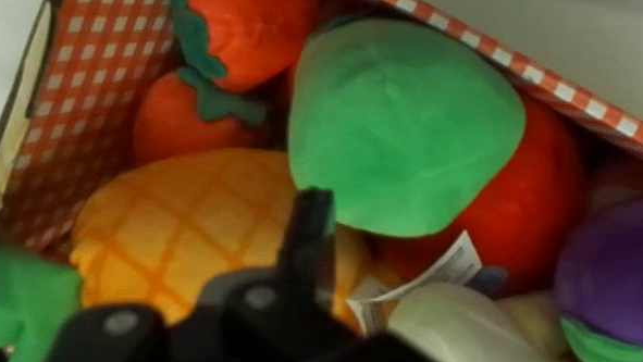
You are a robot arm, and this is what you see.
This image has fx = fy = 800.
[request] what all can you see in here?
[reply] plush fruits and veggies, a lined box, a tag, a black gripper
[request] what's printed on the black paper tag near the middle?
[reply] the tag is white, not black
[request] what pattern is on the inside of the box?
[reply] red and white checks
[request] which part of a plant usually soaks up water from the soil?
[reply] the roots
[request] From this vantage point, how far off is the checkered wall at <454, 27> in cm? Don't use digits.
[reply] Twenty-three centimetres.
